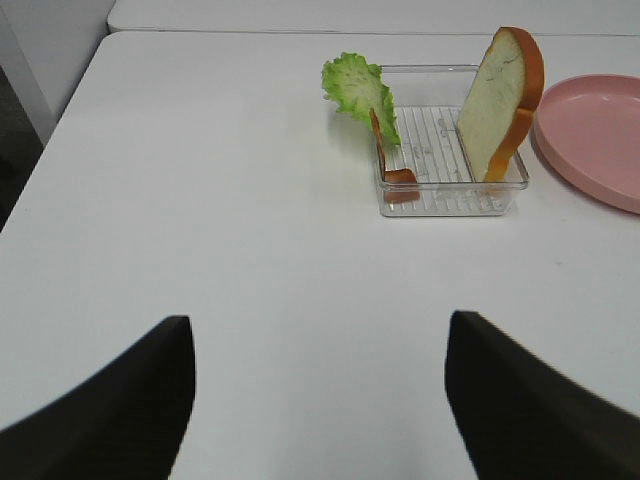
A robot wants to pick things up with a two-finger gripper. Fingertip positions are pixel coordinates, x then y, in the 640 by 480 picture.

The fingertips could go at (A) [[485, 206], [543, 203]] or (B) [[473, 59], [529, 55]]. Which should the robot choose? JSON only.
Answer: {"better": "B", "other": "finger_hits_object"}

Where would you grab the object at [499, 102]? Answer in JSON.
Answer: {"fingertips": [[354, 174], [397, 162]]}

